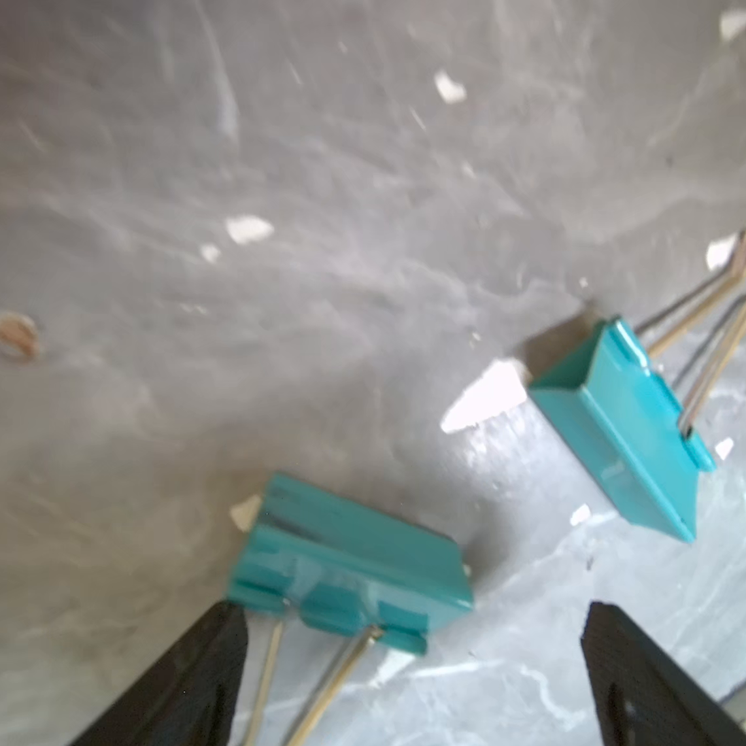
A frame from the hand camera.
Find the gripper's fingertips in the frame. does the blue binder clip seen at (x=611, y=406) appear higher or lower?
higher

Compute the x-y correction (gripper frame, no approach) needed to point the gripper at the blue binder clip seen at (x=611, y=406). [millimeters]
47 millimeters to the right, 37 millimeters up

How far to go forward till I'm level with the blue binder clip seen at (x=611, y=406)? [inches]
around 1.0 inches

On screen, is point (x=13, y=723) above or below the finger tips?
below

